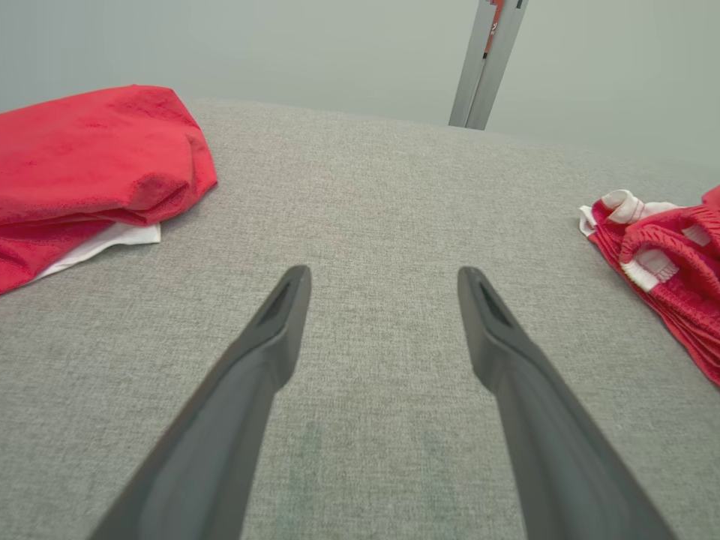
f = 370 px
(1) At what distance from the camera does the spot at 643,332 appear?
Options: 4 inches | 8 inches
Solution: 8 inches
(2) At what distance from the camera does the spot at 268,163 appear?
Options: 1 inch | 2 inches | 11 inches | 5 inches
Solution: 11 inches
(3) At what distance from the camera does the spot at 625,163 appear?
Options: 14 inches | 8 inches | 28 inches
Solution: 14 inches
(4) At what distance from the camera does the spot at 102,51 appear?
Options: 14 inches | 23 inches | 38 inches | 63 inches
Solution: 23 inches
